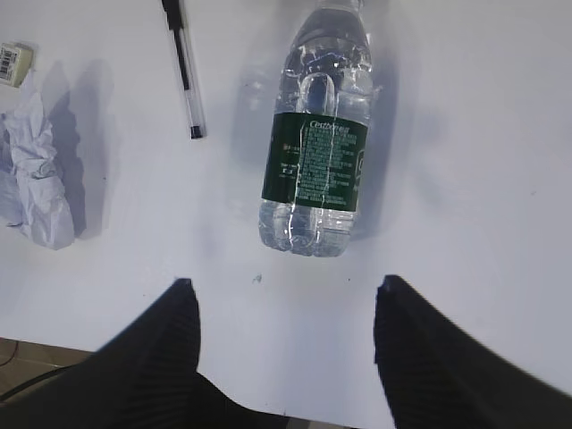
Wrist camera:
From the jaws, how far left or right is the pen at pixel <197, 130>? [cm]
left 6.0

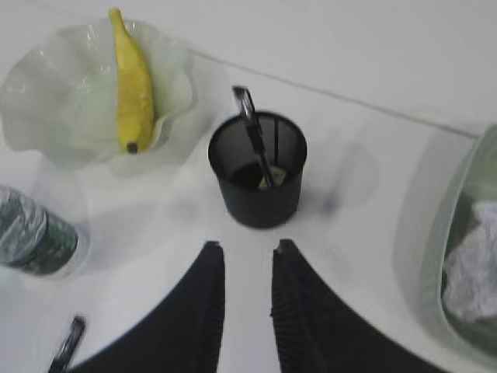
From the jaws, how far left or right is the bottle at pixel <39, 242>? [cm]
left 17.4

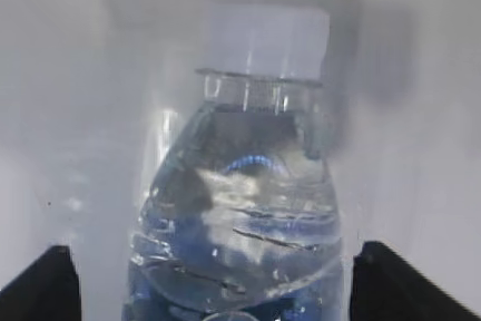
From the jaws, how far left or right is the bottle at pixel <233, 305>? [cm]
right 0.5

